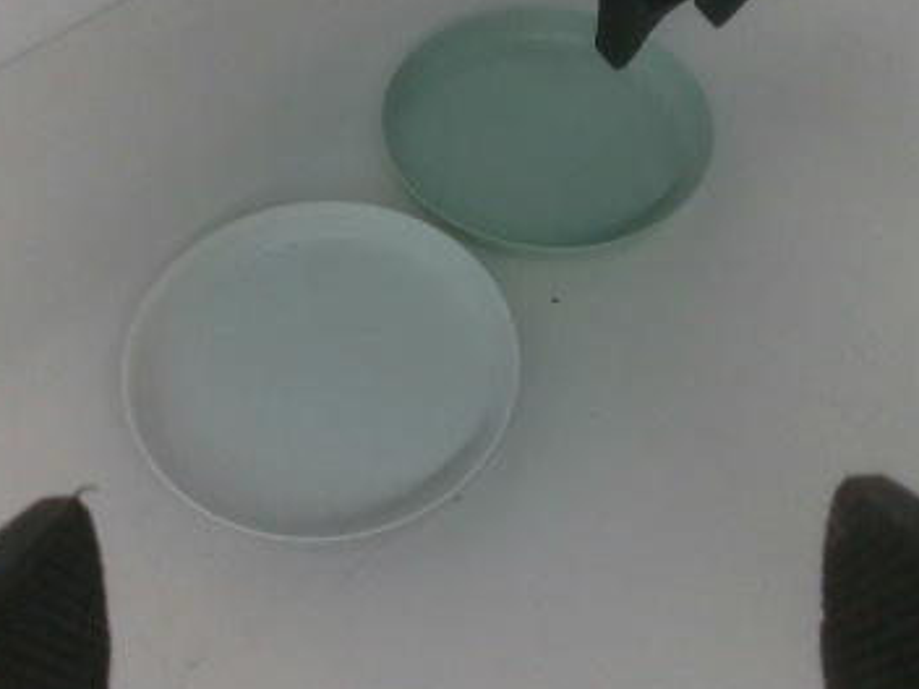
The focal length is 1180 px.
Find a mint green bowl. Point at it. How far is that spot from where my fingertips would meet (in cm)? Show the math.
Where the fingertips would meet: at (472, 561), depth: about 11.9 cm
Mint green bowl: at (546, 144), depth: about 65.8 cm
Forward = object depth - fingertip depth = 65.8 - 11.9 = 53.9 cm
Right of the fingertips: about 5.8 cm
Down from the fingertips: about -10.3 cm
Total distance = sqrt(forward^2 + right^2 + down^2) = sqrt(53.9^2 + 5.8^2 + (-10.3)^2) = 55.2 cm
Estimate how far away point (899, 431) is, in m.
0.56
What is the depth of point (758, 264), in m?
0.61
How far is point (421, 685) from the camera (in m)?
0.49
